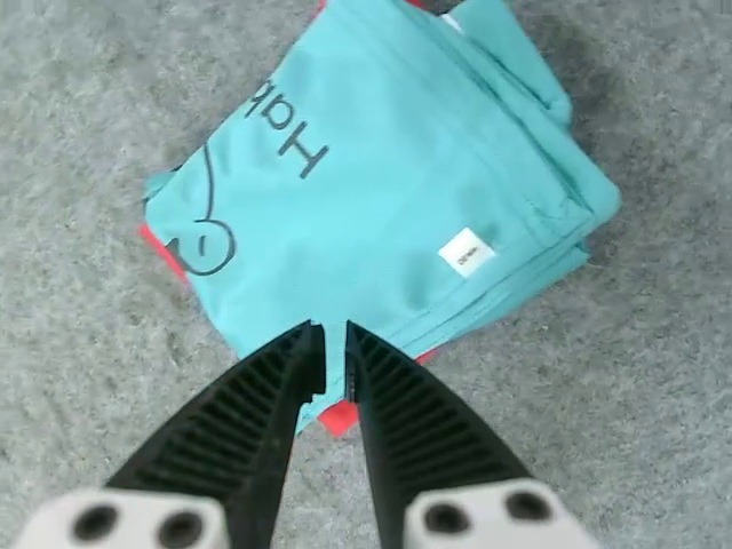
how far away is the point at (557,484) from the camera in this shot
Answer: Roughly 26.7 centimetres from the viewpoint.
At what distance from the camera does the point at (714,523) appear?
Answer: The depth is 26.1 centimetres.
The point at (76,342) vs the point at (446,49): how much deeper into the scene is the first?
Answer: Close to 9.8 centimetres.
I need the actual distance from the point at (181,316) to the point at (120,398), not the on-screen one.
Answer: Somewhere around 6.2 centimetres.
